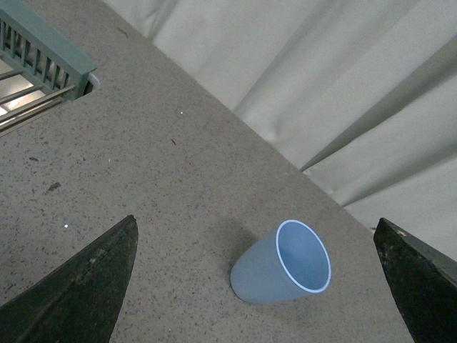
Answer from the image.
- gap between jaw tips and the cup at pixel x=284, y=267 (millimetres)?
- 191 millimetres
